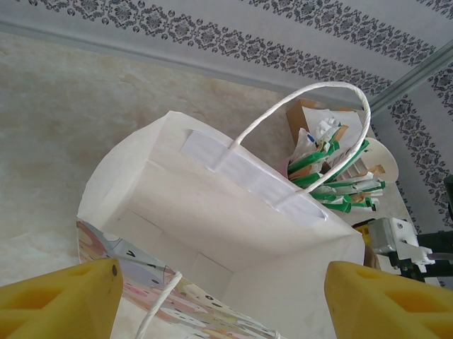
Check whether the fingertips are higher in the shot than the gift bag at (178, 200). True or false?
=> false
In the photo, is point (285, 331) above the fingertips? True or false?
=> false
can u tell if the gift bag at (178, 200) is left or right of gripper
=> left
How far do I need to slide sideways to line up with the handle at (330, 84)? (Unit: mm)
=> 88 mm right
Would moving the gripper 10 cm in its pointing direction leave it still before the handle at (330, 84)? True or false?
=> true
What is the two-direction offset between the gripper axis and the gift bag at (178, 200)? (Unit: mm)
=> 57 mm left; 116 mm down
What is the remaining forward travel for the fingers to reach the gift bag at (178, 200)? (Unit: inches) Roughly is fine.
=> 9 in
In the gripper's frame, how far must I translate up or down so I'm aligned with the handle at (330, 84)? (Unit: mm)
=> 37 mm up
